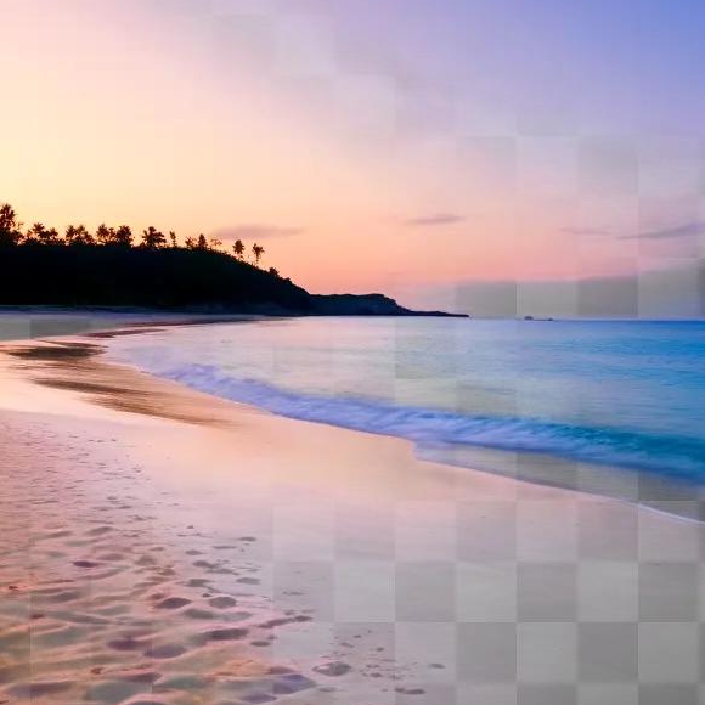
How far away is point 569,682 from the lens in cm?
420

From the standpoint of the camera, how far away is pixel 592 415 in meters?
18.8

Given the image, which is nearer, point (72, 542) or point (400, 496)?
point (72, 542)

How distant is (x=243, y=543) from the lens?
6.51 m

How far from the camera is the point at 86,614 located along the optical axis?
188 inches

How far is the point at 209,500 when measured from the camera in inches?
312

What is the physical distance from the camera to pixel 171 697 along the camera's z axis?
3.82m

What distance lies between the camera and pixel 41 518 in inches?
269

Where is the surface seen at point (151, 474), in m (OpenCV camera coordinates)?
(-2.41, 1.47, 8.95)

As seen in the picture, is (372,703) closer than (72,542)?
Yes

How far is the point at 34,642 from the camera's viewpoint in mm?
4336

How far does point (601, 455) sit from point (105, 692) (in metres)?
10.8

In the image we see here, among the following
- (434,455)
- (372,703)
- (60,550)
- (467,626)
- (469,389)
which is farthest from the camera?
(469,389)

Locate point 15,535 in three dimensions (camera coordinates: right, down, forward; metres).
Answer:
(-2.84, 1.54, 6.29)

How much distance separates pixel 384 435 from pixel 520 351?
42.3m

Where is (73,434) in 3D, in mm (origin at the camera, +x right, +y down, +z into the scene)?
(-4203, 1248, 11226)

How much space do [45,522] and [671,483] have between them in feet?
27.9

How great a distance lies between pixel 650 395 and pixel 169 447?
18.6 meters

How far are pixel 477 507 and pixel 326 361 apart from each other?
94.2 feet

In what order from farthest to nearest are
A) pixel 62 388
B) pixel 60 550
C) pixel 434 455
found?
pixel 62 388 > pixel 434 455 > pixel 60 550

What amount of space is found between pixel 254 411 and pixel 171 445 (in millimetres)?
6259

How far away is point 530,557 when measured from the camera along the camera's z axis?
6.41 meters
